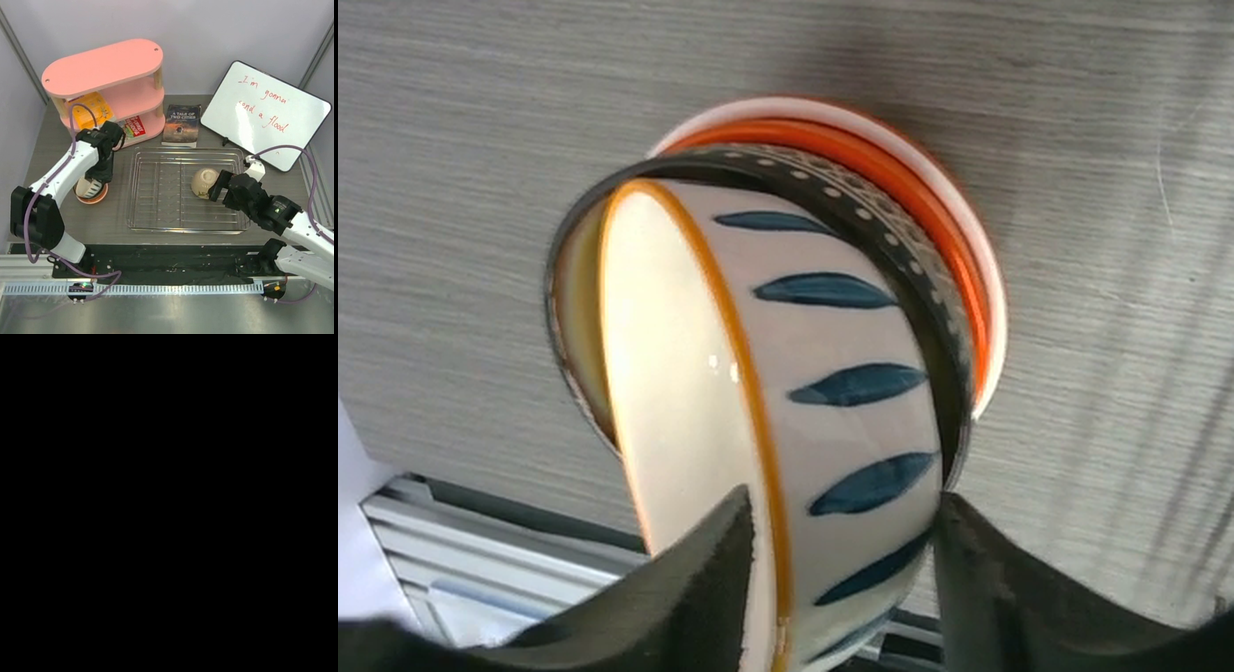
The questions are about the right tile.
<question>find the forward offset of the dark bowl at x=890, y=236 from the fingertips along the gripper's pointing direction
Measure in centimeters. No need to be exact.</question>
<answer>~4 cm</answer>
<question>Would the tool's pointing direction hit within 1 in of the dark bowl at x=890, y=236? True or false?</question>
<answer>false</answer>
